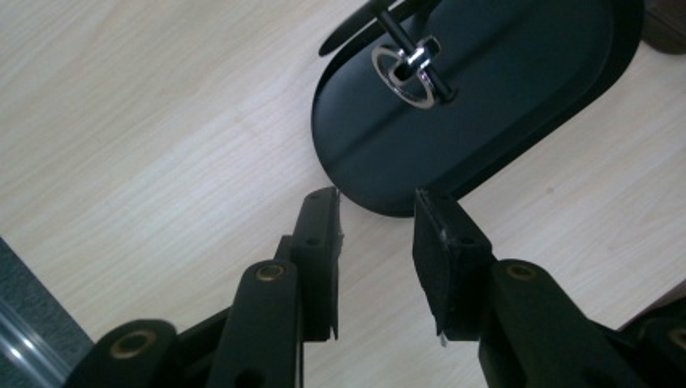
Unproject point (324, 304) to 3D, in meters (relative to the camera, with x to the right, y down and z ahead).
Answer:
(-0.004, 0.025, 0.079)

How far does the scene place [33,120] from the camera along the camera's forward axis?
28.6 centimetres

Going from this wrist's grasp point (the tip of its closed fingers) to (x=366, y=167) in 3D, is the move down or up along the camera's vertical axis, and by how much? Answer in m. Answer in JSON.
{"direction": "up", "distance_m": 0.031}

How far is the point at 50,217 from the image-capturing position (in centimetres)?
29.3

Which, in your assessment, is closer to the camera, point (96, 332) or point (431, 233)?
point (431, 233)

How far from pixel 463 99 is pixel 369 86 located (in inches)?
3.26

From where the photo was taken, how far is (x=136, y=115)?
291 millimetres

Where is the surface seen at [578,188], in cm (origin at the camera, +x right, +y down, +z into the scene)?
(21.5, -0.5, 31.9)

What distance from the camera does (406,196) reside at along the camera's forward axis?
31.0 centimetres

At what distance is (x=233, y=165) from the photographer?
0.982ft

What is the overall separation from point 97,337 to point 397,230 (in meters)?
0.279

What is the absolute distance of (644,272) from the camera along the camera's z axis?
1.079 feet

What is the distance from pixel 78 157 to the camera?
29.1cm

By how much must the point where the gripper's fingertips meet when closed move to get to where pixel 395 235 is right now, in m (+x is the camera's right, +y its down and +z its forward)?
(0.037, 0.029, 0.198)

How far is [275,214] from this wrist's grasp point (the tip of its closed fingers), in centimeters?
20.3

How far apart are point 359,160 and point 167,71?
0.177 meters

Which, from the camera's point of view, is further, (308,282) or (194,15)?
(194,15)

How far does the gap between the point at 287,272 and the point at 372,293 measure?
0.256 meters

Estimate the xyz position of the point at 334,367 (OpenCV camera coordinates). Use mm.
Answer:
(-8, 158, 319)

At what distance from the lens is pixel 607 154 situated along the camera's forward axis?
318 mm

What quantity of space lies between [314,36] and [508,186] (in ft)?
0.705

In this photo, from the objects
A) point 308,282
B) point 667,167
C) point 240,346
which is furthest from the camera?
point 667,167

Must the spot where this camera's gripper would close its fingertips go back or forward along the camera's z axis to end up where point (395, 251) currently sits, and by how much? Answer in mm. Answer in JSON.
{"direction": "forward", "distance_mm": 200}

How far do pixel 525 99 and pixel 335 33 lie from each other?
6.89 inches

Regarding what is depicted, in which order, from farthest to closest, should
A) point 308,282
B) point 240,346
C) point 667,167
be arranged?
point 667,167, point 308,282, point 240,346

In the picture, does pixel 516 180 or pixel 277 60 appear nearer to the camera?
pixel 277 60

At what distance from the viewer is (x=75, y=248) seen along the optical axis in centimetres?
29.7
